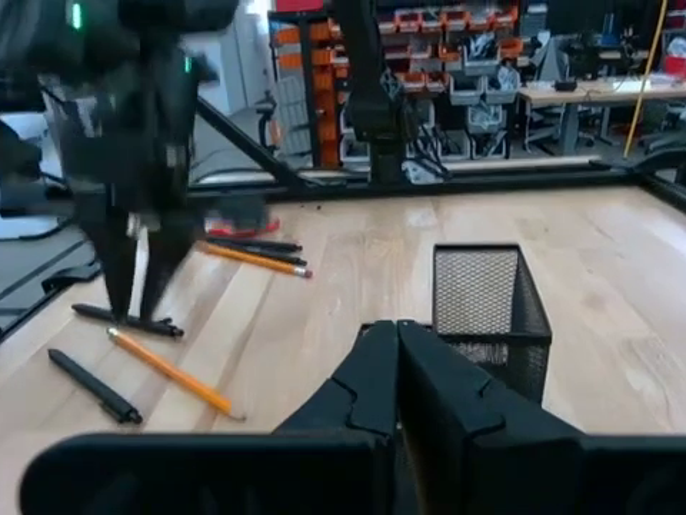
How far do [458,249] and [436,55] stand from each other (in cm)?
207.2

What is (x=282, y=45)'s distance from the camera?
2495 millimetres

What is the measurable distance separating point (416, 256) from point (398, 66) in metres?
1.859

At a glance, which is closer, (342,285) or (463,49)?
(342,285)

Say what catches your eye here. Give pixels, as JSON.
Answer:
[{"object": "black mesh organizer", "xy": [489, 306]}]

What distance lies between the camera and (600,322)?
37.6 centimetres

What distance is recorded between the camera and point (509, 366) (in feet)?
0.701

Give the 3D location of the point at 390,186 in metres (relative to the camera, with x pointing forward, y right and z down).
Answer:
(0.695, 0.073, -0.107)

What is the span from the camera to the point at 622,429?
0.904 ft

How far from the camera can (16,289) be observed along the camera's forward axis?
2.318 m

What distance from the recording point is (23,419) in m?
0.322

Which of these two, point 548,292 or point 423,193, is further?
point 423,193

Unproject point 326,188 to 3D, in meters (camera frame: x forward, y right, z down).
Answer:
(0.704, -0.025, -0.106)

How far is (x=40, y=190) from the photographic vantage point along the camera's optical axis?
31.9cm

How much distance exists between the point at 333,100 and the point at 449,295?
7.650 feet

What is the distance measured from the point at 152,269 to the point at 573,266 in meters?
0.396

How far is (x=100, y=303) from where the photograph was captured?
1.533 ft

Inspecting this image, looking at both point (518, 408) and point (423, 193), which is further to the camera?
point (423, 193)
